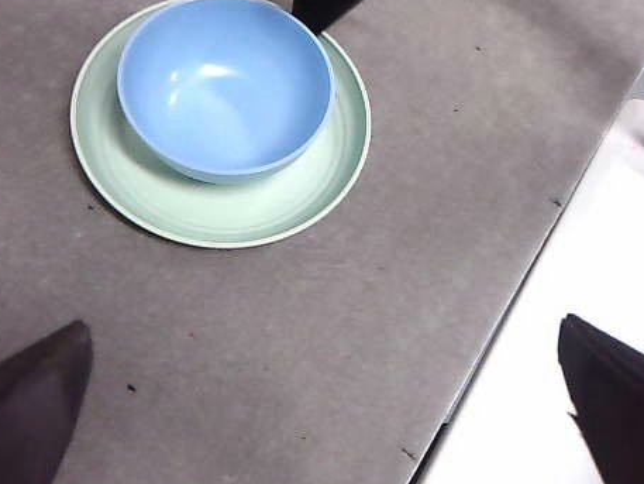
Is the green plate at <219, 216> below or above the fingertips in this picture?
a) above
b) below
a) above
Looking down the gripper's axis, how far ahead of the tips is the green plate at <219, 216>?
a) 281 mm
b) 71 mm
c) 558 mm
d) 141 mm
a) 281 mm
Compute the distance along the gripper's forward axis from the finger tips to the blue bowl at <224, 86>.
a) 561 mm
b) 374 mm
b) 374 mm
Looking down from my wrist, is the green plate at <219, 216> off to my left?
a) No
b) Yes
b) Yes
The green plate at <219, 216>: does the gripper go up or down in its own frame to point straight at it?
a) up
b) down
b) down
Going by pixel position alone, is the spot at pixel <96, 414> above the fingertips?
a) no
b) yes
a) no
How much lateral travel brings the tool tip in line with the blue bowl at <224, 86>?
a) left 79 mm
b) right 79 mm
a) left 79 mm
